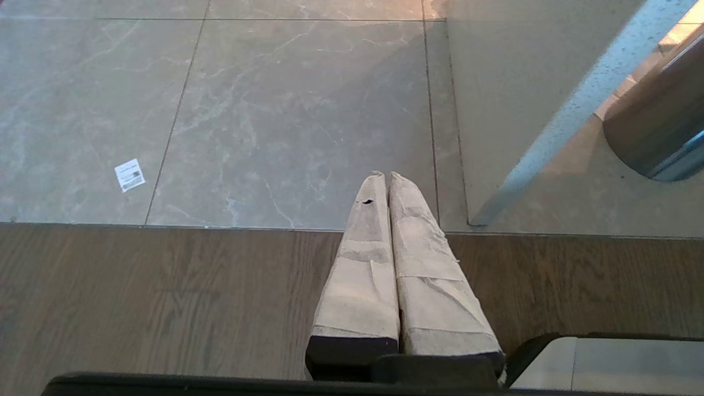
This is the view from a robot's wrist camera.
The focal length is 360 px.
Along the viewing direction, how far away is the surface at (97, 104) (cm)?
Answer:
87.9 centimetres
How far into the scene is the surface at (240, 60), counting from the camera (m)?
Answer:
0.933 metres
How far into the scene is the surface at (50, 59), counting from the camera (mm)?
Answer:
942 millimetres
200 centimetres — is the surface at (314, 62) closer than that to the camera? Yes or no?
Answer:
yes
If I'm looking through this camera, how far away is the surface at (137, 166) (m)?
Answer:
0.803 metres
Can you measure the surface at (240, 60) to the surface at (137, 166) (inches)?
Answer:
14.7 inches
